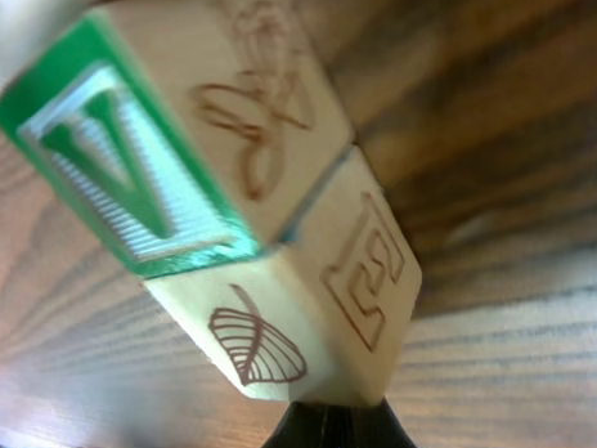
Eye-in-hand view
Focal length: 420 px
In the comparison between the spot at (393, 88) and the spot at (431, 388), the closer to the camera is the spot at (393, 88).
The camera sees the spot at (221, 290) at a depth of 6.2 cm.
Between the spot at (48, 155) and the spot at (206, 192), the distance is 2.4 cm.
The z-distance from the camera to the spot at (48, 155) is 5.8 cm.
